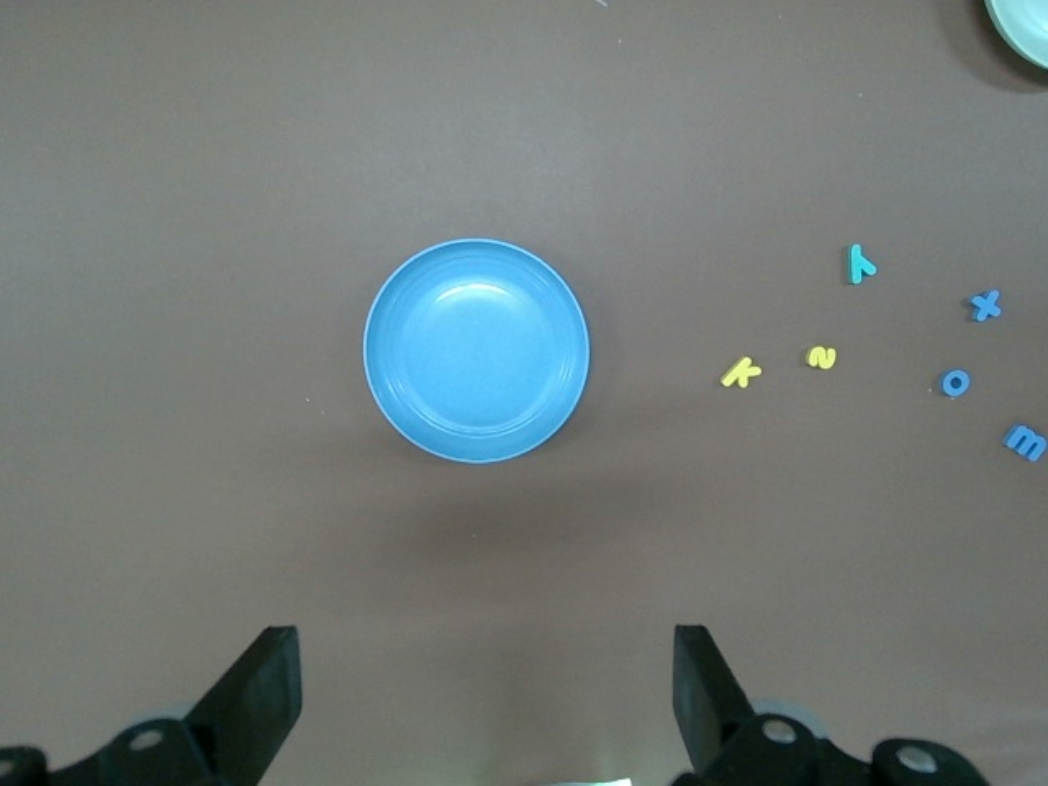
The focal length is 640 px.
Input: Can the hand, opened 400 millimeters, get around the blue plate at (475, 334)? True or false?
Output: true
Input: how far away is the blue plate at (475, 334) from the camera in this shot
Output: about 570 millimeters
